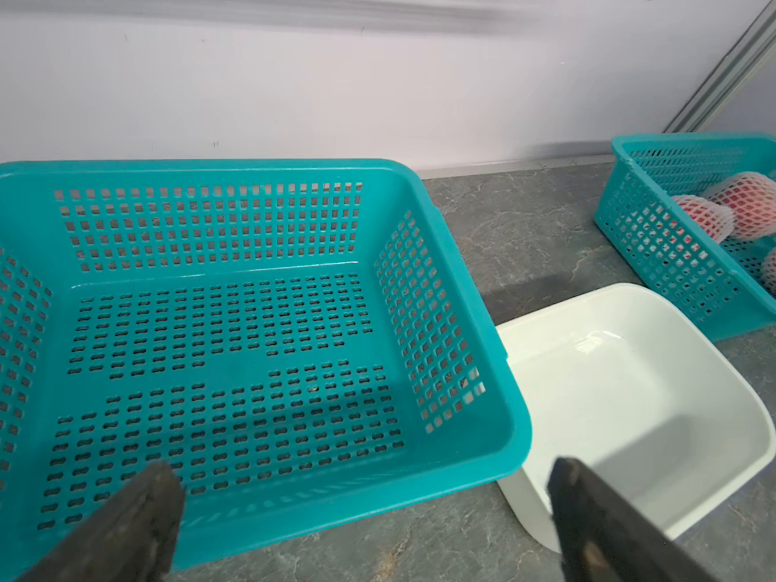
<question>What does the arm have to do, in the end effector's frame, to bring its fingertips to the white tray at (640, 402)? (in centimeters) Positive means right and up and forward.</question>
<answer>(28.2, -20.8, 22.8)</answer>
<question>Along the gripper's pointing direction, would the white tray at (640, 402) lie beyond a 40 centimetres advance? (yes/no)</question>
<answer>no</answer>
